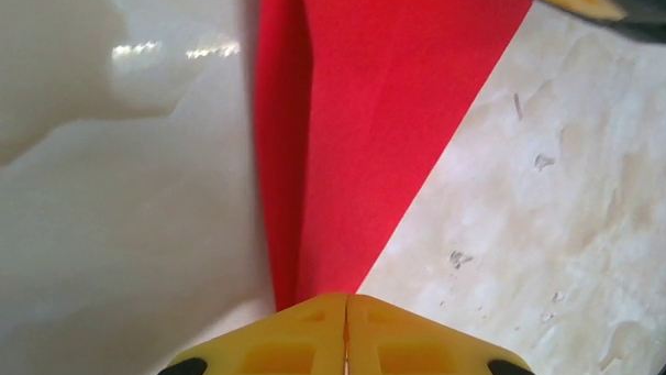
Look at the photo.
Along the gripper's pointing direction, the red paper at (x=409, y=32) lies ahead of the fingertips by 4.5 cm.
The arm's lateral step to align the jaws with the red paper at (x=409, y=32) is 1.5 cm right.
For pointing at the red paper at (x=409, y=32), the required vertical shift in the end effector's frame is up.
